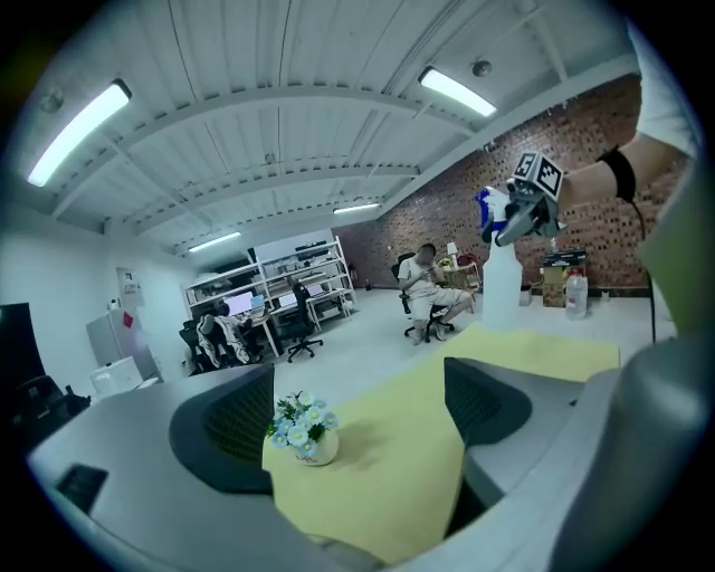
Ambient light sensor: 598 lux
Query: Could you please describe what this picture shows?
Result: A fisheye view of an office with a brick wall, where a gloved hand or gripper holds a white spray bottle over a table with a yellow covering and a small pot of blue flowers, while people sit in the background.
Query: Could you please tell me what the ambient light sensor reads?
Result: 598 lux
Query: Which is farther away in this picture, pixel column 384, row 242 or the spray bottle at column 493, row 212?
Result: pixel column 384, row 242
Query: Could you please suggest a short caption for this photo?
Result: Robot workspace in a busy office
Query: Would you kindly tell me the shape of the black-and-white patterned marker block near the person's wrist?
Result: Roughly a cube
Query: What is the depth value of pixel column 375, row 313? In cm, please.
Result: 362
